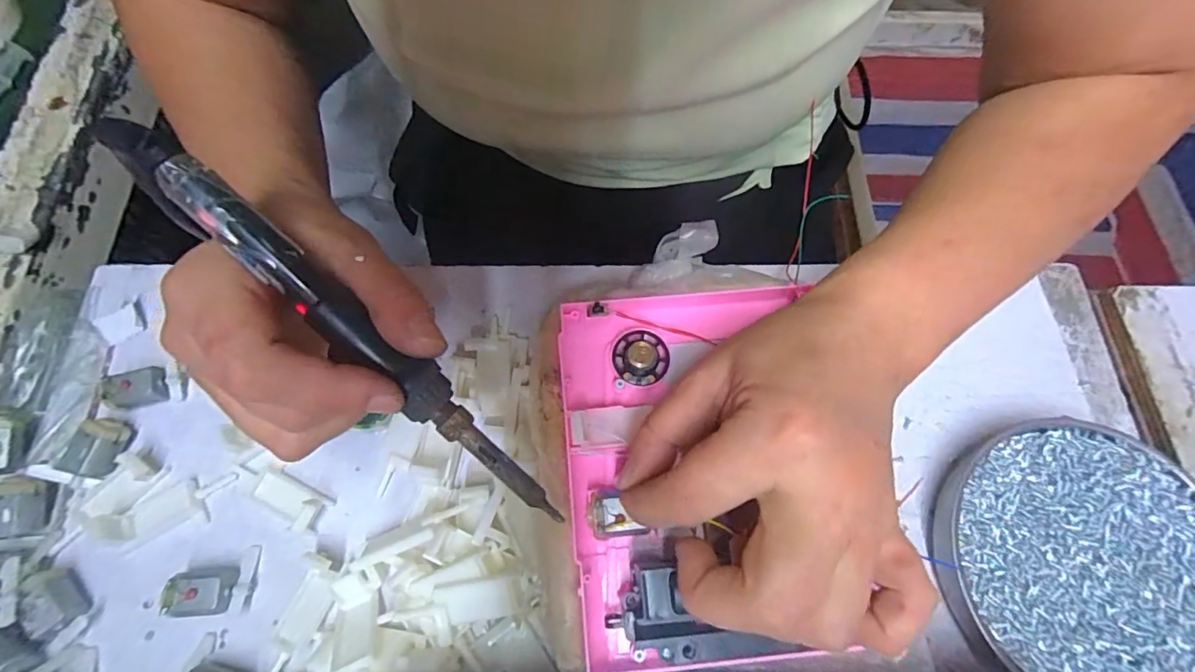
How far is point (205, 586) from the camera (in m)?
0.235
